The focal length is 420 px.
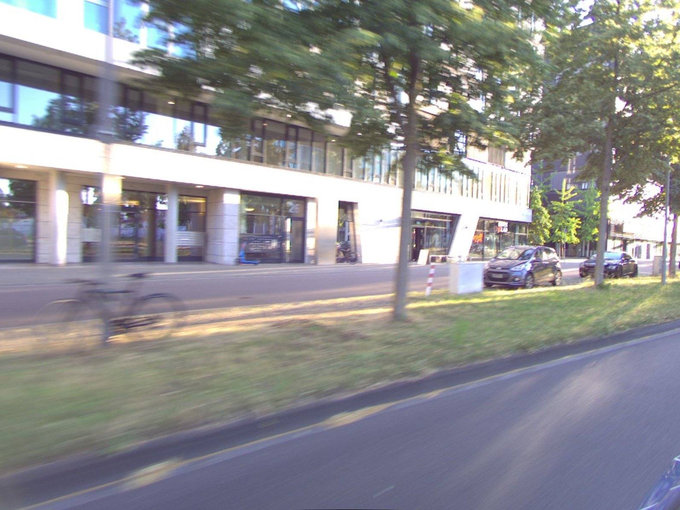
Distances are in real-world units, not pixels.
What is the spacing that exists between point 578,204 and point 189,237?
5045cm

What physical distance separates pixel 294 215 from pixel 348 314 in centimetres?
1472

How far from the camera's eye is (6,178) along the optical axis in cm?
1618

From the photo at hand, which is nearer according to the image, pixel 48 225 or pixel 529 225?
pixel 48 225

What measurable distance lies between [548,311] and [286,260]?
1507cm

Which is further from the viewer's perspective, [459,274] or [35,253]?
[35,253]

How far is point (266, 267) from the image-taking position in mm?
18499

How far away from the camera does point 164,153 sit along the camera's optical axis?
682 inches

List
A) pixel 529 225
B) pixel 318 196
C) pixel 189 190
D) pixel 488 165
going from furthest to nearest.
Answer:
pixel 529 225, pixel 488 165, pixel 318 196, pixel 189 190

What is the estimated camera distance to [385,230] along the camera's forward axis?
84.2 feet

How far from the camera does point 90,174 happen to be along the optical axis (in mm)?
16741

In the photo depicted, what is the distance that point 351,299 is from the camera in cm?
1070

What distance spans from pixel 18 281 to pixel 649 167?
20.9 meters

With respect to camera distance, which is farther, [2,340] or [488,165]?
[488,165]

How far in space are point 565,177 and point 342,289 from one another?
4062 cm

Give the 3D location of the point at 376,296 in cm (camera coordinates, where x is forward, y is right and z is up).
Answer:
(1121, 98, -107)

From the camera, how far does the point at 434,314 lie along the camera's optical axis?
8.14 metres

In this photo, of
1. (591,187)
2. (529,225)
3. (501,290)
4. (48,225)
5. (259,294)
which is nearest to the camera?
(259,294)

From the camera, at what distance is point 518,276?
14104mm

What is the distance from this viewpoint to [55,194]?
15.7 metres

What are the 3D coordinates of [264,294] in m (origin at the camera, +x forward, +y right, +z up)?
(11.19, -1.99, -1.01)

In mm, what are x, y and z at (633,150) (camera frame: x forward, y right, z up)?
(13217, 9358, 3198)

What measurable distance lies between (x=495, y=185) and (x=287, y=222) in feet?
68.4
